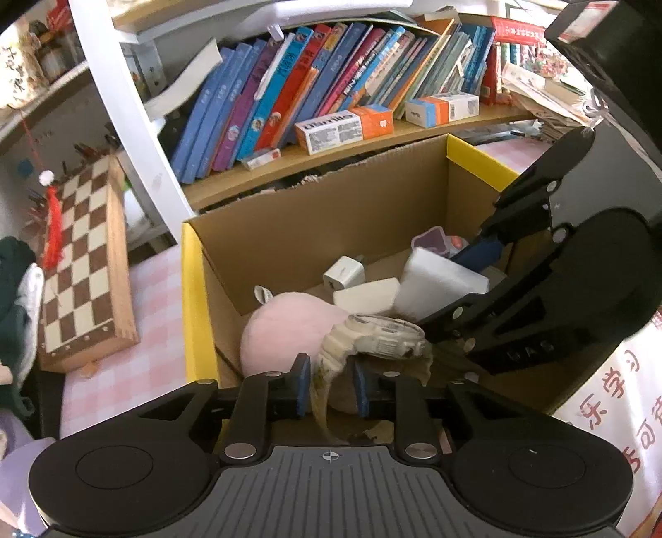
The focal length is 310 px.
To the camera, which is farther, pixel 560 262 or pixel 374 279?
pixel 374 279

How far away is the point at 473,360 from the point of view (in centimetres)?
11.3

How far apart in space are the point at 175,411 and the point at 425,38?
60.5 centimetres

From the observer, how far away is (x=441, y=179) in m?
0.265

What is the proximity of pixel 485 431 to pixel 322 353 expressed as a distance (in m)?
0.090

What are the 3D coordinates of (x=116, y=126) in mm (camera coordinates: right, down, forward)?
(-256, -190, 265)

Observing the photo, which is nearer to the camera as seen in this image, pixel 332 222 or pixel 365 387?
pixel 365 387

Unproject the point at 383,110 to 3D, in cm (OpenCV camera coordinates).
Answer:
(8.0, -27.3, 42.2)

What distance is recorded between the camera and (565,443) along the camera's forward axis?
5.0 centimetres

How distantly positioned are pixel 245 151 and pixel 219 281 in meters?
0.282

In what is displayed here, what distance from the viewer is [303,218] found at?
0.797ft

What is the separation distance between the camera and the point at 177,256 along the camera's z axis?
0.384 meters

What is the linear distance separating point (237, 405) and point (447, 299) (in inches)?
5.30

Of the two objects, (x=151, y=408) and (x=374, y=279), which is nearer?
(x=151, y=408)

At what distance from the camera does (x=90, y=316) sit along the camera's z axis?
256 millimetres

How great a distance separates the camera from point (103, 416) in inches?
9.24

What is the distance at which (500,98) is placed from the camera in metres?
0.497

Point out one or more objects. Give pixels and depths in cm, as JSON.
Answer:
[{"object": "open cardboard box", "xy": [190, 289], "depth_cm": 16.3}, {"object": "chessboard", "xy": [83, 265], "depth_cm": 27.5}, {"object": "cream wristwatch", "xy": [379, 335], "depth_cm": 14.0}]
